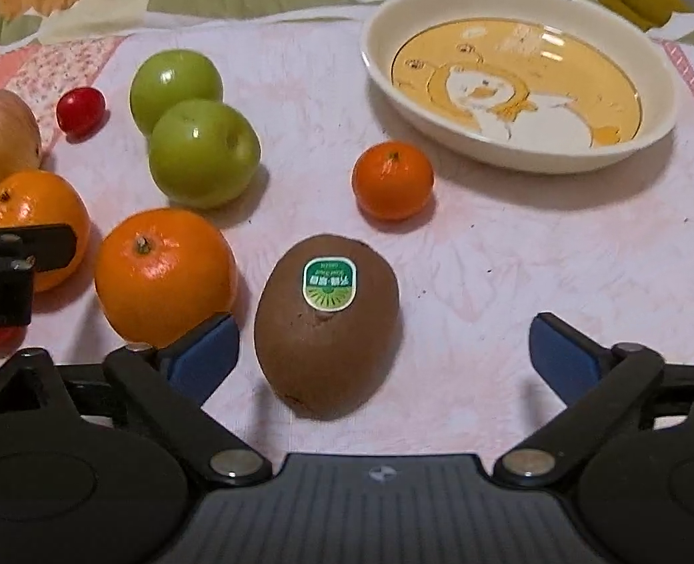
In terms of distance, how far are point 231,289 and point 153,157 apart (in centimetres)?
8.2

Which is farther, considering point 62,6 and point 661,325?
point 62,6

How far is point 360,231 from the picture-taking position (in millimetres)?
230

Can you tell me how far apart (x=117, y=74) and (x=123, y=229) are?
0.693ft

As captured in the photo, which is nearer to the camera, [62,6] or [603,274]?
[603,274]

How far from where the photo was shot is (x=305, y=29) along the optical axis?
340 millimetres

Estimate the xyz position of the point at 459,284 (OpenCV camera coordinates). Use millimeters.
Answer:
(48, 1, 211)

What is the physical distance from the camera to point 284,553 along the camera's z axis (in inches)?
1.88

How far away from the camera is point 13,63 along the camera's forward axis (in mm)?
355

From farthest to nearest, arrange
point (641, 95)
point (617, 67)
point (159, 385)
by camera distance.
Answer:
1. point (617, 67)
2. point (641, 95)
3. point (159, 385)

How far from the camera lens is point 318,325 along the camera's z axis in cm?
16.5

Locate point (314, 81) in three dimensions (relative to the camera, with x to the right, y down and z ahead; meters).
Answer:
(-0.022, -0.126, 0.298)

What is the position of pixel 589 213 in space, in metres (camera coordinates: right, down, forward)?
(0.121, -0.031, 0.227)

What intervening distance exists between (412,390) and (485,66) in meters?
0.219

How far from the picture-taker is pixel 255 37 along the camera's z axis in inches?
13.27

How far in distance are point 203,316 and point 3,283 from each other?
0.248 ft

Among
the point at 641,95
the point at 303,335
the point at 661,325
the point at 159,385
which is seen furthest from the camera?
the point at 641,95

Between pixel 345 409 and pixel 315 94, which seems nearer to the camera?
pixel 345 409

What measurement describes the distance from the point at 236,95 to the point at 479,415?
23.9 centimetres

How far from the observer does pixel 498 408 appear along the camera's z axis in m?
0.179

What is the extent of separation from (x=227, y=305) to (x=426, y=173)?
0.340 ft

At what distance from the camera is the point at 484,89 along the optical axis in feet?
0.911

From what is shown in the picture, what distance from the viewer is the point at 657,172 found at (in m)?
0.240
